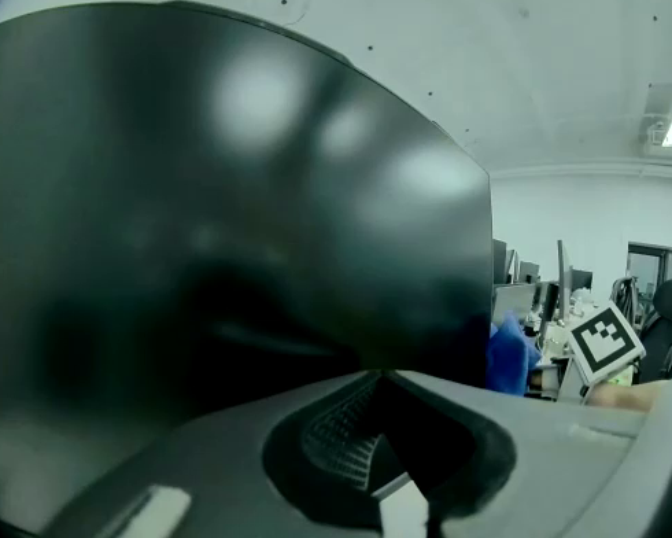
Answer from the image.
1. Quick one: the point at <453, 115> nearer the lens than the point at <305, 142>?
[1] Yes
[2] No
2
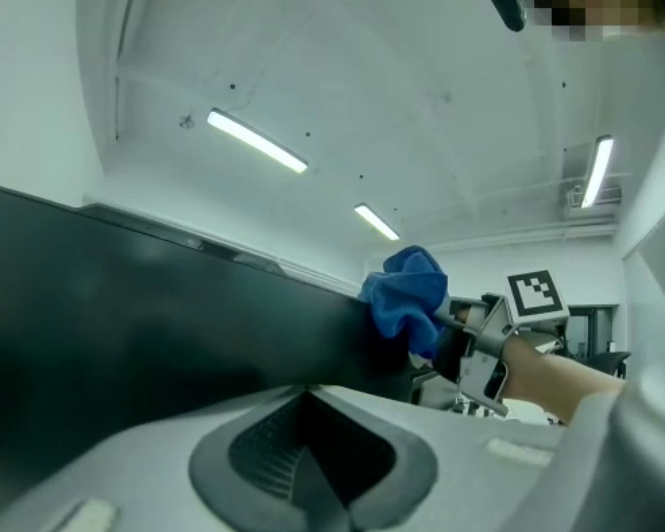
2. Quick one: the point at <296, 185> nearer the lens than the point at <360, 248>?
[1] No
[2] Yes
2
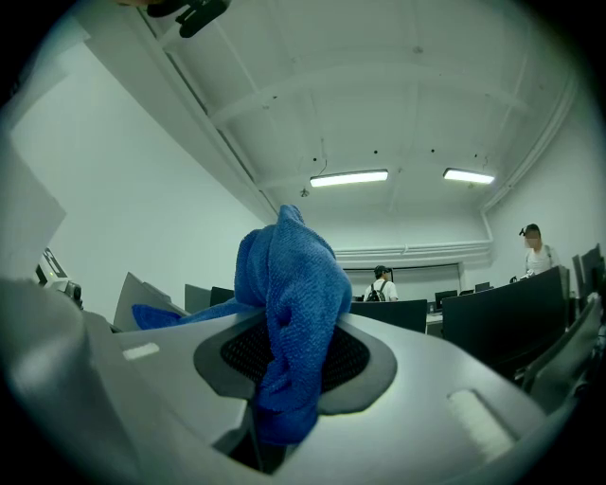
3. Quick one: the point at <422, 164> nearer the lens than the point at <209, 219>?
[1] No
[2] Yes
1
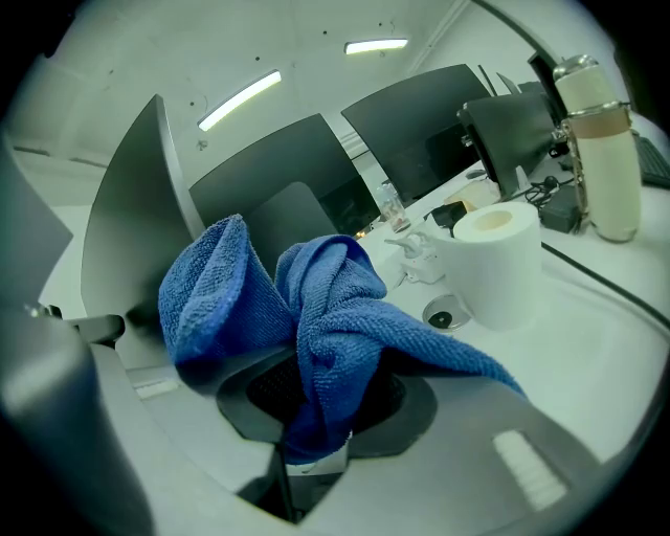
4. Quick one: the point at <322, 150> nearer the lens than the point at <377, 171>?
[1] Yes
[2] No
1
